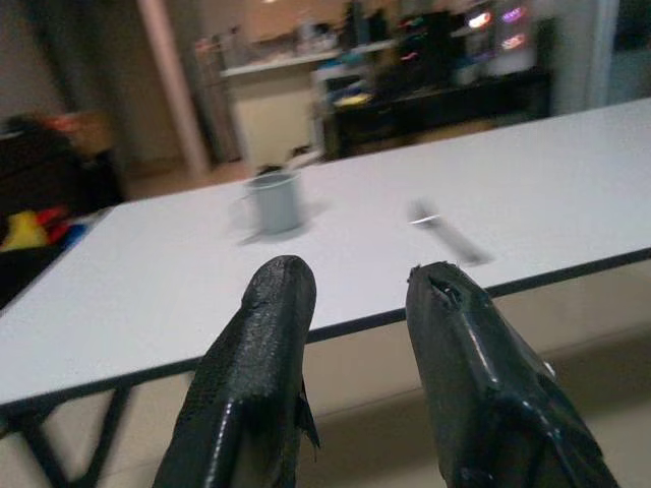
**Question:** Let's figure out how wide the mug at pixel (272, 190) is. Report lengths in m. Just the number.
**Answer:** 0.063

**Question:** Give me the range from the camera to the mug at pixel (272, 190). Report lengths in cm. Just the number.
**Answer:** 59.1

